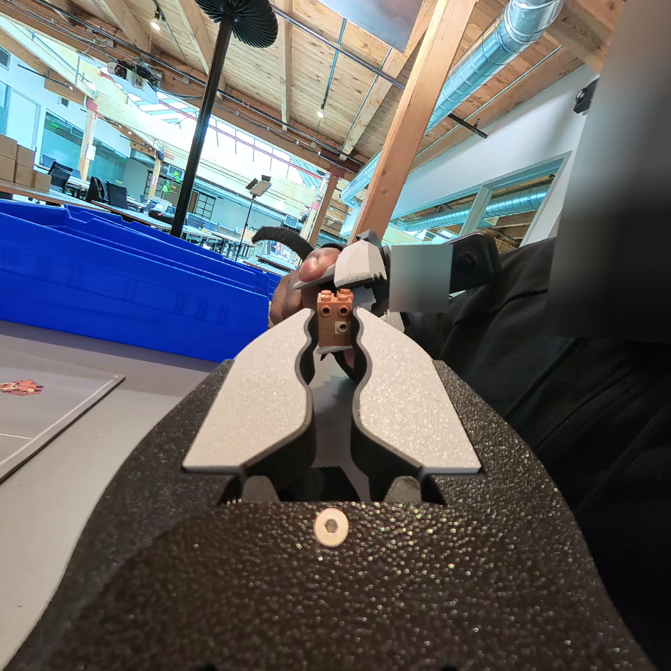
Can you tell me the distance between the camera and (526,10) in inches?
58.08

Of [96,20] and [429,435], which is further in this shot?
[96,20]

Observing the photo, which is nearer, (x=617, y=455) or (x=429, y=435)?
(x=429, y=435)

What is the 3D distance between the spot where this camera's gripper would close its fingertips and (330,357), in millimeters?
420

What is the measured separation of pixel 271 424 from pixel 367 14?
253.7cm

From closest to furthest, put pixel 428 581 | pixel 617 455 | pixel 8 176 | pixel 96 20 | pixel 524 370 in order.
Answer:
pixel 428 581
pixel 617 455
pixel 524 370
pixel 8 176
pixel 96 20

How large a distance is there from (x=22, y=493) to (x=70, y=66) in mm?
8136

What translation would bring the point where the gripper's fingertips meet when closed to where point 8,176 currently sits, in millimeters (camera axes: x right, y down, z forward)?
(-2233, -1078, 1783)

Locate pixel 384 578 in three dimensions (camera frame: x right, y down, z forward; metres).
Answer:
(0.008, 0.037, 0.043)

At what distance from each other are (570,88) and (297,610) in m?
3.574

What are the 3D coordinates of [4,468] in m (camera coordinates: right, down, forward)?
(-0.173, 0.069, 0.147)

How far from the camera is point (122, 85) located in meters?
4.657

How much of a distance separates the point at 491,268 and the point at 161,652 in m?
0.261

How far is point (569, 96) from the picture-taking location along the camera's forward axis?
2.264 metres

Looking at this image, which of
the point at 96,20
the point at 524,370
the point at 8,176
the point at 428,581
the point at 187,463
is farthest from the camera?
the point at 96,20

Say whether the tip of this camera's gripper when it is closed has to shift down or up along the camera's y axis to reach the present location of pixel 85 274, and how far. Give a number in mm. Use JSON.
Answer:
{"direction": "up", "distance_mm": 49}

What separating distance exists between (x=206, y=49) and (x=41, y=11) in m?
2.502

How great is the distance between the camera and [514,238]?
3.954 meters

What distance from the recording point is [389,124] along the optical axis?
4324mm

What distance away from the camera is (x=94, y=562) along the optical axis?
0.048 meters

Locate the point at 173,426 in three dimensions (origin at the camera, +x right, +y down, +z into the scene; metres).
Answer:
(-0.041, 0.023, 0.071)

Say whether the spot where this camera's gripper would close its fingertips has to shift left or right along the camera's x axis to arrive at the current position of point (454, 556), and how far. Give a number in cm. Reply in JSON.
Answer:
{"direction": "right", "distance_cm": 2.0}

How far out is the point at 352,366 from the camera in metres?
0.235

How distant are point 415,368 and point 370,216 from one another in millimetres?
1861

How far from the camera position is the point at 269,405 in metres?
0.077

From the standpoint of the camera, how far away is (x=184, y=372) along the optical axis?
0.309 m

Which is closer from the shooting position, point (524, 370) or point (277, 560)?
point (277, 560)
